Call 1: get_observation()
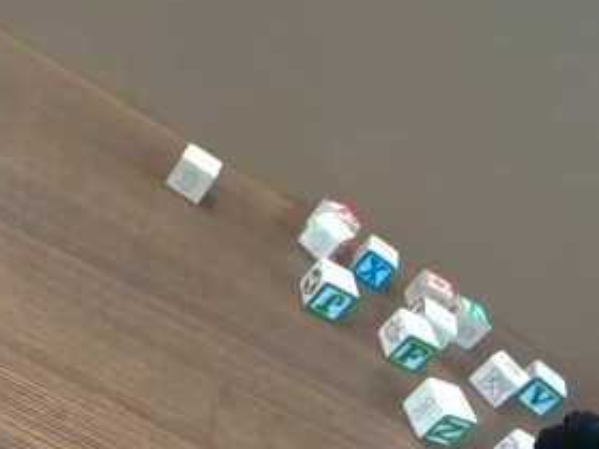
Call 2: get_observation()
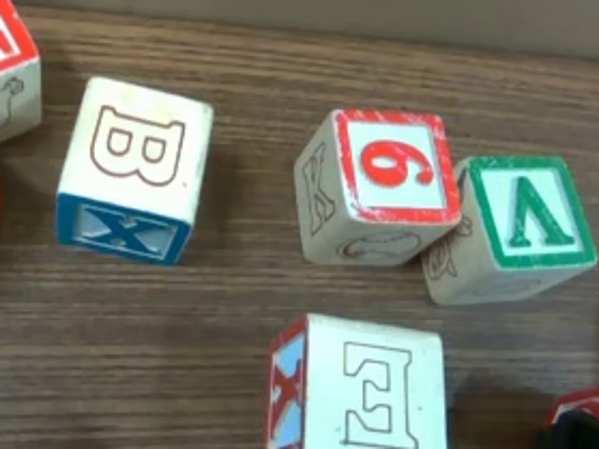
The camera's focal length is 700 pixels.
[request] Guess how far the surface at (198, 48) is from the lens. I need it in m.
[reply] 0.204 meters
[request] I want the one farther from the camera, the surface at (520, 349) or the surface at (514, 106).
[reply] the surface at (514, 106)
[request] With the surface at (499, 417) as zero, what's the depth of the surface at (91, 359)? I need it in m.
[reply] -0.028 meters
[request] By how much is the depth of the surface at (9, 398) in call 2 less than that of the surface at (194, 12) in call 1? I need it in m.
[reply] 0.426 meters
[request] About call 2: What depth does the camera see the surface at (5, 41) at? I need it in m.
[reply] 0.152 meters
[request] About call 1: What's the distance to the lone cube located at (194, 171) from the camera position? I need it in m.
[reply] 0.526 meters
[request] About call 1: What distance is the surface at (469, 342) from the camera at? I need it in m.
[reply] 0.624 meters
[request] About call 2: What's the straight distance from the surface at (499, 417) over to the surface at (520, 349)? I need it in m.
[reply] 0.021 meters
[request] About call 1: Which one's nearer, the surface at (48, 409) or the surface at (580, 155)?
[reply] the surface at (48, 409)
